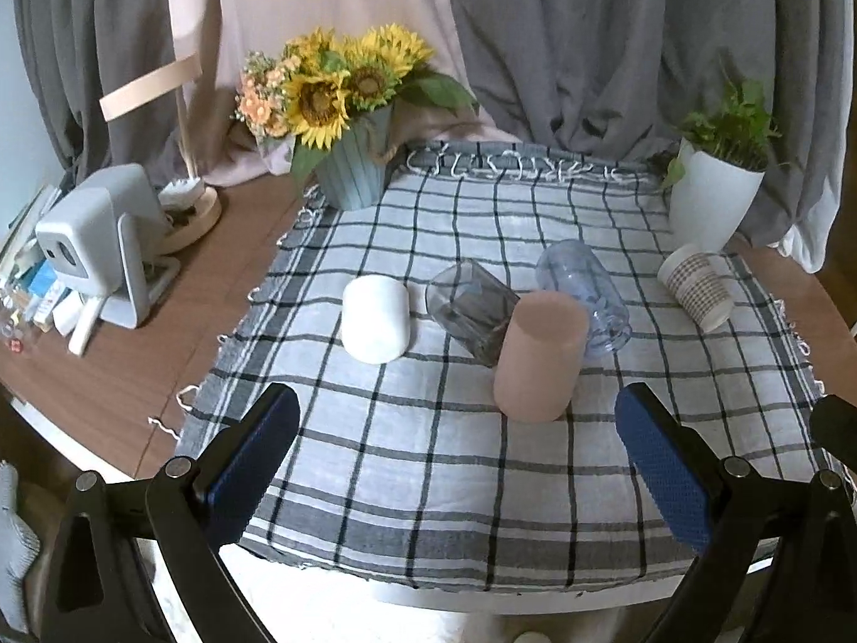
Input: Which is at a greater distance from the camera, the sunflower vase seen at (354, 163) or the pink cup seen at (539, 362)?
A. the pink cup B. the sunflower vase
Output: B
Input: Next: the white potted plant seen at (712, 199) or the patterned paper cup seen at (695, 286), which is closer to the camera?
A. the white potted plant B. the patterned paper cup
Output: B
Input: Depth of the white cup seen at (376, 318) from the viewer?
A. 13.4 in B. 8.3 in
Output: A
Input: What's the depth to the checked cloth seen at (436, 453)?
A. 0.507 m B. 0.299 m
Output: B
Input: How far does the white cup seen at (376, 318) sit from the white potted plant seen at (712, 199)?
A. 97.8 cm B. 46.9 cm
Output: B
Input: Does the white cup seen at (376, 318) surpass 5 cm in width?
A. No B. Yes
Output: B
